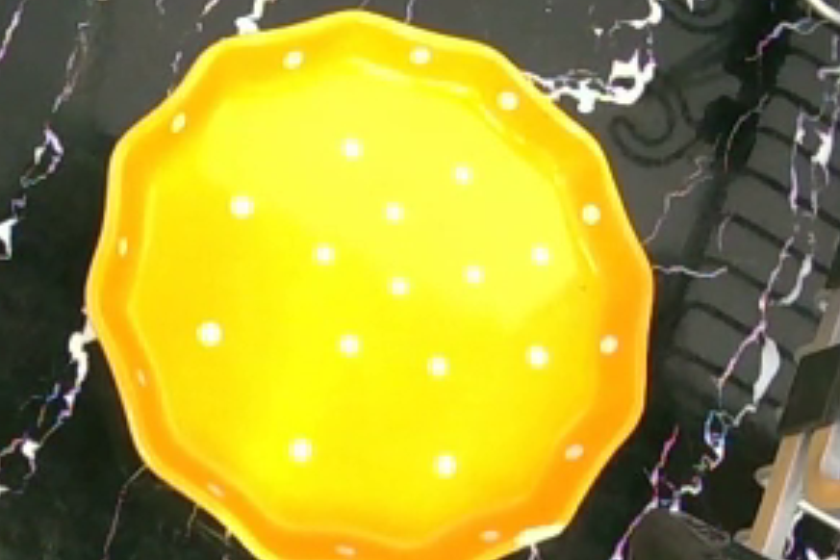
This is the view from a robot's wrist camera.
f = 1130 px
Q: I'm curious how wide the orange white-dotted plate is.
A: 18.9 cm.
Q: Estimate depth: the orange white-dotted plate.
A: 38.7 cm.
